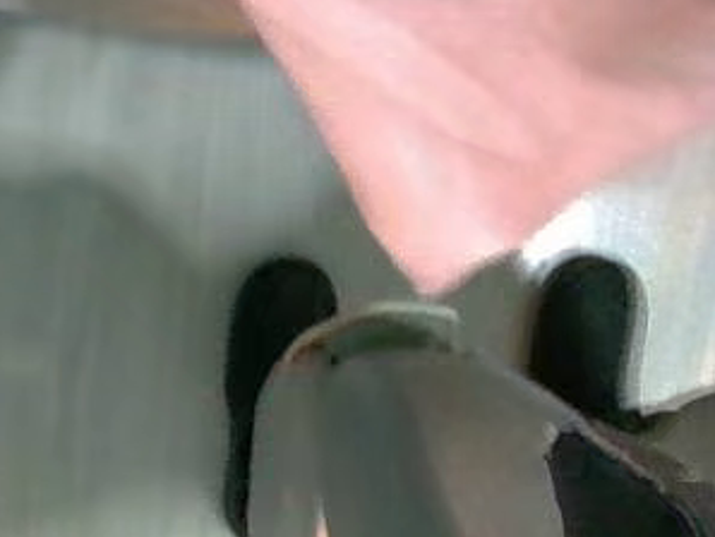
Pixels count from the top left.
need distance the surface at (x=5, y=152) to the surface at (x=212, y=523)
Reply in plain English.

Straight-line distance, the surface at (x=5, y=152) to the surface at (x=212, y=523): 26.6 cm.

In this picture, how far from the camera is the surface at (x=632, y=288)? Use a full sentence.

The distance between the lens and the surface at (x=632, y=288) is 64.2 cm.

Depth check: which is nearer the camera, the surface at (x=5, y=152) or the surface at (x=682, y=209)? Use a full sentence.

Of the surface at (x=5, y=152) and the surface at (x=682, y=209), the shallower in depth is the surface at (x=5, y=152).

